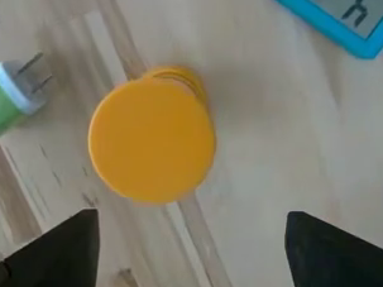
**Would you say the yellow-capped sand timer at (152,135) lies more than 20 cm from where the camera is? Reply YES or NO.**
NO

**Camera distance of point (376,233) (centimetres)?**
25.2

**So how far away from us is the green plug adapter at (2,98) in this picture (centimetres)?**
20.4

**the depth at point (282,56) (centimetres)?**
23.0

**From this vantage point, how far off is point (270,82) (centimetres)?**
23.3

**How far is point (44,46) located from the yellow-capped sand timer at (152,135) (centimetres)?**
12.5

**How far away does point (42,72) sit from the point where this was shot (centimetres)?**
23.1

**what is distance of point (44,46) to the camera
In centimetres, please.**
22.7

